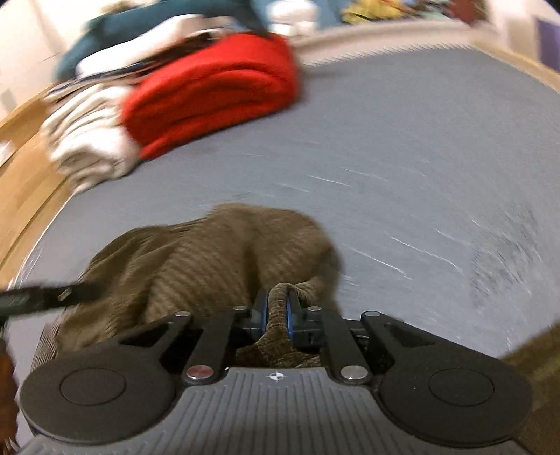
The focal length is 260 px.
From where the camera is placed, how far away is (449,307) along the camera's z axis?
0.195 meters

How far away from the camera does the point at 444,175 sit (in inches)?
11.87

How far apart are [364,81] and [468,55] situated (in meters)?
0.521

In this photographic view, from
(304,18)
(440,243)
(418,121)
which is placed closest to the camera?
(440,243)

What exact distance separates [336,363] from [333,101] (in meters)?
0.668

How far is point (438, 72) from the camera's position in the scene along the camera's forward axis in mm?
555

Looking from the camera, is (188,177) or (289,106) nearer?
(188,177)

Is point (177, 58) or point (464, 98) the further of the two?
point (177, 58)

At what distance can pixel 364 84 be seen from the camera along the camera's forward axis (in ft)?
2.076

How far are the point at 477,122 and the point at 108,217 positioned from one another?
921 mm

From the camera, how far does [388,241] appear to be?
270 mm

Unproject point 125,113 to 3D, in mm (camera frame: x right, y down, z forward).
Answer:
(-521, -401, 702)

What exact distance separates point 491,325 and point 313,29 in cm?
126.9

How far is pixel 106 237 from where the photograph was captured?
1.801ft

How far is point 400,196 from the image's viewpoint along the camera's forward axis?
30.8 centimetres

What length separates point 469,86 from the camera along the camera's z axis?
0.452 meters

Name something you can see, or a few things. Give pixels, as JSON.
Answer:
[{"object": "pants", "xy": [210, 266]}]

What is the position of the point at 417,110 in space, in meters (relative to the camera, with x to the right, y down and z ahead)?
(0.283, -0.253, 0.444)
